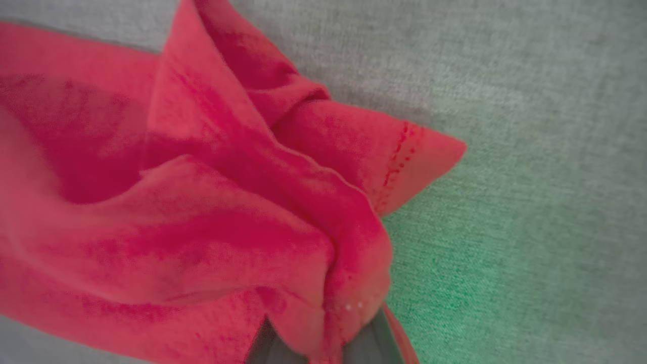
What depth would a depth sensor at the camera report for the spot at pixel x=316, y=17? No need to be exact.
8 cm
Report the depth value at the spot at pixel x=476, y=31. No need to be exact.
8 cm
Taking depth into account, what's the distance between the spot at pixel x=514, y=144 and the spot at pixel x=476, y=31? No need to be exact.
4 cm
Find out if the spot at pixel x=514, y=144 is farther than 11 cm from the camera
No
